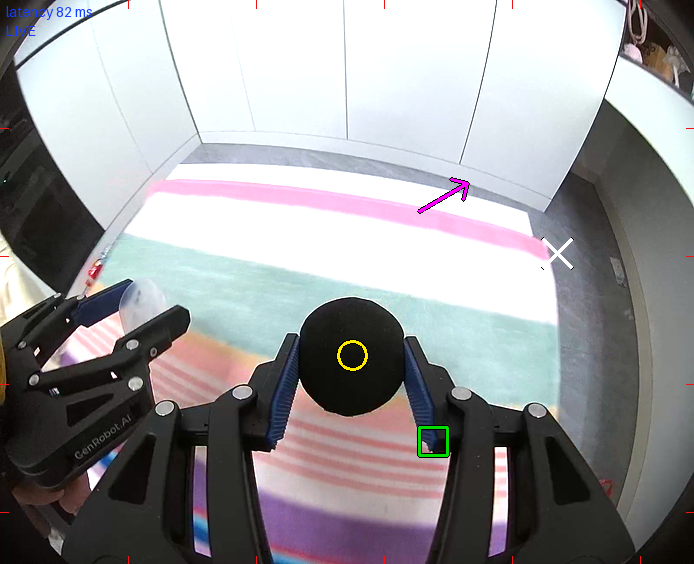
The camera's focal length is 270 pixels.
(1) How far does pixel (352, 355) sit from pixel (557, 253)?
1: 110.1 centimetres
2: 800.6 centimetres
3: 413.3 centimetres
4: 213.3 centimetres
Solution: 1
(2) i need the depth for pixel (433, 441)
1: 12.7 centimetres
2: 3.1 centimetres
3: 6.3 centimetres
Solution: 3
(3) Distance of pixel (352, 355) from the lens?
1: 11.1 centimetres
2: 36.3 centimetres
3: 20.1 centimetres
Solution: 1
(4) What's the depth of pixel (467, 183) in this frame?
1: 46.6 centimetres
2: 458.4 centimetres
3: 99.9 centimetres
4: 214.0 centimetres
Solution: 3
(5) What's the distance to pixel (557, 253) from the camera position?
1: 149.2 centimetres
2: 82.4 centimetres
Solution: 2
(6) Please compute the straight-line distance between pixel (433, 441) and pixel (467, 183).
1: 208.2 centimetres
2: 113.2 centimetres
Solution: 2
